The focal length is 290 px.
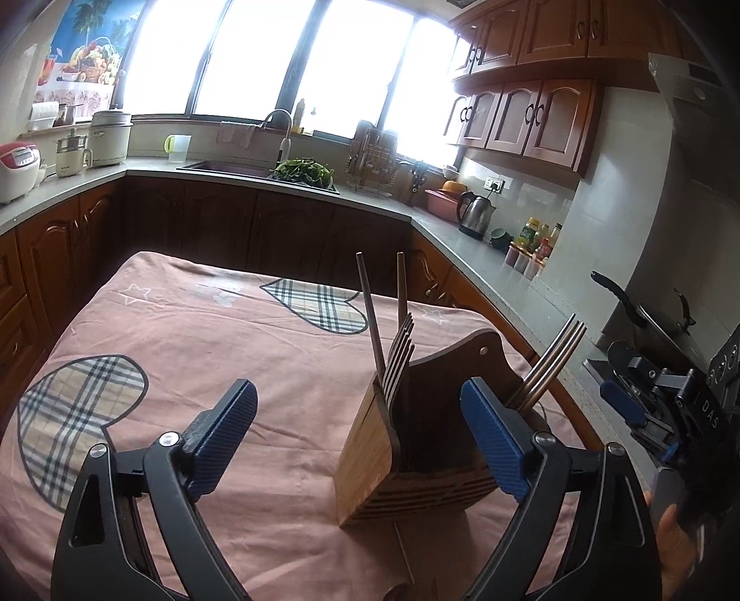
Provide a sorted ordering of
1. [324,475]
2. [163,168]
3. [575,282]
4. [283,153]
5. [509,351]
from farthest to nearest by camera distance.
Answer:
[283,153], [163,168], [575,282], [509,351], [324,475]

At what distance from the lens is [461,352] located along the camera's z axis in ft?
0.619

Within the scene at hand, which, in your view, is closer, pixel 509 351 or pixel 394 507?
pixel 394 507

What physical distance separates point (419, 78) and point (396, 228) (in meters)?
1.307

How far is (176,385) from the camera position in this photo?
0.873 ft

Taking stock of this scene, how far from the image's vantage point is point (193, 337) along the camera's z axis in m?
0.337

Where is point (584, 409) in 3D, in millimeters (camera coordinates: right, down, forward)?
(429, 199, 380)

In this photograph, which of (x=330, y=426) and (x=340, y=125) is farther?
(x=340, y=125)

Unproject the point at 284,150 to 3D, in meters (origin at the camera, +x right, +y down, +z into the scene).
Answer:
(-0.409, -0.877, 1.431)

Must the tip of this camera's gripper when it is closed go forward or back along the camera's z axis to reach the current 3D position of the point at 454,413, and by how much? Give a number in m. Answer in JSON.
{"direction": "forward", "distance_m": 0.067}

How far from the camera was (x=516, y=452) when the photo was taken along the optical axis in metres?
0.065

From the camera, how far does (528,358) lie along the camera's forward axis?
1.879ft

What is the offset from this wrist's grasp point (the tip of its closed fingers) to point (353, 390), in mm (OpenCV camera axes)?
(-3, 76, 222)

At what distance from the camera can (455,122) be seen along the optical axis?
1.459 m

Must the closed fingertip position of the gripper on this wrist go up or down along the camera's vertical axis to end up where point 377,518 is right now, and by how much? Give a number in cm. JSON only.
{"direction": "down", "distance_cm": 15.0}

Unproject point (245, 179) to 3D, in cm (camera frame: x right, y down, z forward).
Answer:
(-47.6, -53.6, 108.6)

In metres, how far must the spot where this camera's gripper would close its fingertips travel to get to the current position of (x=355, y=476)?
0.108

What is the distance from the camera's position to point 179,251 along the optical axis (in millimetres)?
1170

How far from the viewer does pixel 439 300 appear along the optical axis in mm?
986

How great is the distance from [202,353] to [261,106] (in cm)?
183.2

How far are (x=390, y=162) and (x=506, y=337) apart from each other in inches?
49.89

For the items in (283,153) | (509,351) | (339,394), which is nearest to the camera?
(339,394)

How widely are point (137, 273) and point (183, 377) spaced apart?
26.6cm

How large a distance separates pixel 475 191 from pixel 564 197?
74.9 cm

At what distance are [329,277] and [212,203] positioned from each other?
66.0 cm

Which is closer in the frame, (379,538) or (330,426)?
(379,538)

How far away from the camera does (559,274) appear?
0.803 metres
